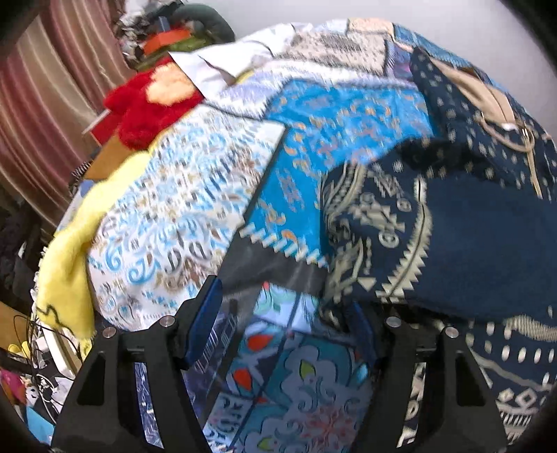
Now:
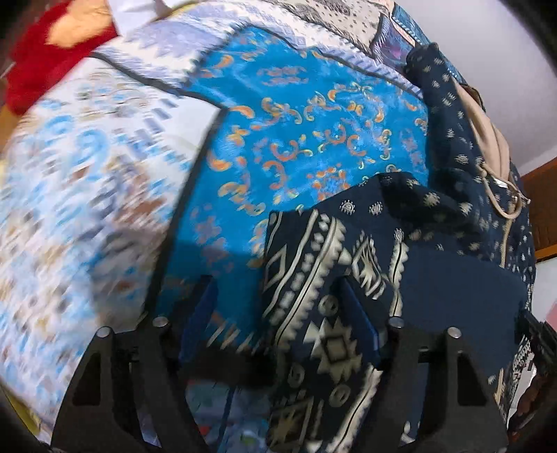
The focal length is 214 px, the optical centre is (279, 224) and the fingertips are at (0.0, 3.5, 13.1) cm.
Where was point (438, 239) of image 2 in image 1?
[454, 174]
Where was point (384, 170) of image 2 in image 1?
[398, 143]
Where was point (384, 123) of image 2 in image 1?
[392, 115]
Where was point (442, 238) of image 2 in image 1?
[458, 173]
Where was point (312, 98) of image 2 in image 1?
[339, 111]
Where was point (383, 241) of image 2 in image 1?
[406, 182]
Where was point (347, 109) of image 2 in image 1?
[365, 113]
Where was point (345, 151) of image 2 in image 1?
[369, 138]
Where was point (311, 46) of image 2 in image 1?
[334, 83]
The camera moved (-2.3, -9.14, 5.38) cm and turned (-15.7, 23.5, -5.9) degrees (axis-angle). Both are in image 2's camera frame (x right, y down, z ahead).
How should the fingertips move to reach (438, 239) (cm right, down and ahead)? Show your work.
Same point in image 1: (454, 174)
Lens distortion: too large to triangulate
Depth by eye ~ 13.6 cm
Right of the camera ~ 12.7 cm
Down from the camera ~ 1.2 cm
Offset = (right, down, depth) - fingertips = (12.7, 1.2, 13.6) - (0.0, 3.5, 13.1) = (12.7, -2.3, 0.5) cm
If I closed now, would that point be between the fingertips? no
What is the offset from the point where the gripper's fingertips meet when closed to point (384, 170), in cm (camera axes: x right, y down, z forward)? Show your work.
Same point in image 1: (398, 143)
Lens distortion: too large to triangulate
Depth by eye ~ 15.4 cm
Right of the camera ~ 8.5 cm
Down from the camera ~ -4.3 cm
Offset = (right, down, depth) - fingertips = (8.5, -4.3, 15.4) - (0.0, 3.5, 13.1) = (8.5, -7.8, 2.3) cm
If I closed now, would that point be between the fingertips? no
